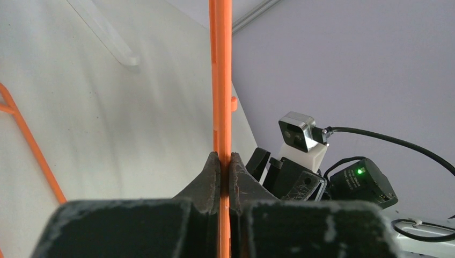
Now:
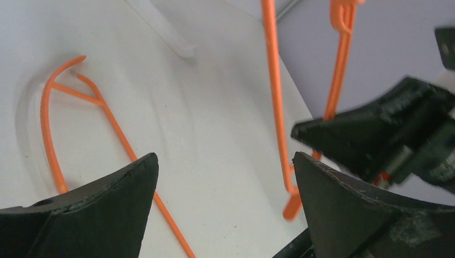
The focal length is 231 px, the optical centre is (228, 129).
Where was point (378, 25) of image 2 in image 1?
[314, 58]
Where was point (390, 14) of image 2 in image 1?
[324, 51]
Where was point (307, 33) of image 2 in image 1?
[254, 53]
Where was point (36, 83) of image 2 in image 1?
out of view
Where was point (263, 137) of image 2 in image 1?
[202, 153]
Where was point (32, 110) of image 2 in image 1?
out of view
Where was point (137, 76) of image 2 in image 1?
[66, 82]
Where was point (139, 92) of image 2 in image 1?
[67, 100]
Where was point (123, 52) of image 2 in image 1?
[51, 52]
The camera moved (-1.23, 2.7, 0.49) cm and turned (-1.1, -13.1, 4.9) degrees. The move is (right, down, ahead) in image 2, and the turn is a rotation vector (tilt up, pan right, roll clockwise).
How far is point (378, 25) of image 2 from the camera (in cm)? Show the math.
Match in image 1: (314, 58)
Lens distortion: small
Corrected for the turn = (314, 58) rotated by (1.1, 13.1, -4.9) degrees = (374, 34)
Shift in y = 34 - 25 = 9 px, too small to triangulate
Estimated depth ≈ 68.8 cm
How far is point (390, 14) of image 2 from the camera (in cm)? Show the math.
Match in image 1: (324, 51)
Lens distortion: small
Corrected for the turn = (324, 51) rotated by (1.1, 13.1, -4.9) degrees = (386, 24)
Shift in y = 24 - 14 = 10 px
Pixels from centre = 24 - 129 = -105 px
Depth = (focal length · move down - pixels from centre · move ahead) / shift = (231 · 2.7 - (-105) · 0.49) / 10 = (623.7 - (-51.45)) / 10 = 675.15 / 10 = 67.5 cm
